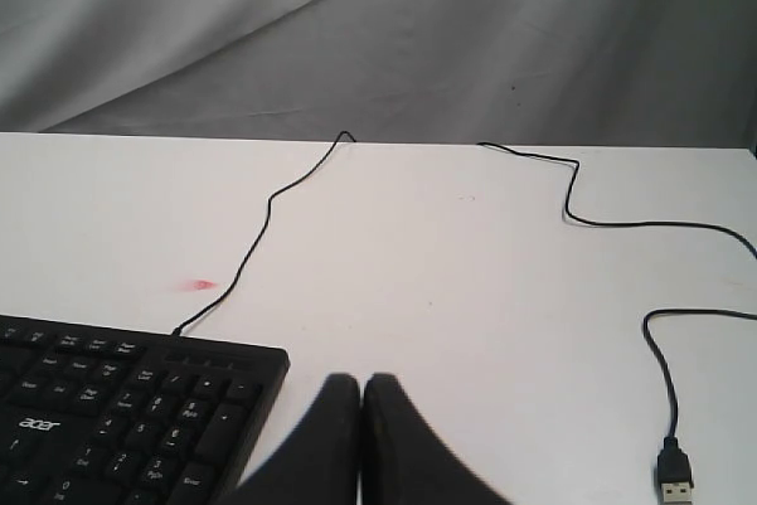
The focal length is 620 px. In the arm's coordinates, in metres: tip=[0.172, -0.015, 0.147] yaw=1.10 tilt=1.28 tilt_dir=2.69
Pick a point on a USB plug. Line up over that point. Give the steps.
USB plug: at (675, 476)
Where the gripper would land: below the picture
Gap right in the picture ≈ 0.151 m
Gap up in the picture ≈ 0.109 m
Picture right, in the arm's axes = (cos(yaw), sin(yaw)) = (cos(1.10), sin(1.10)) = (0.454, 0.891)
Picture up, in the arm's axes = (-sin(yaw), cos(yaw)) = (-0.891, 0.454)
Move = gap right * picture right + gap up * picture up = 0.151 * (0.454, 0.891) + 0.109 * (-0.891, 0.454) = (-0.029, 0.184) m
Goal = tip + move = (0.172, -0.015) + (-0.029, 0.184) = (0.143, 0.169) m
Distance to move = sqrt((-0.029)^2 + 0.184^2) = 0.186 m
Lined up to begin with (within 0.02 m)? 0.186 >= 0.02, so no
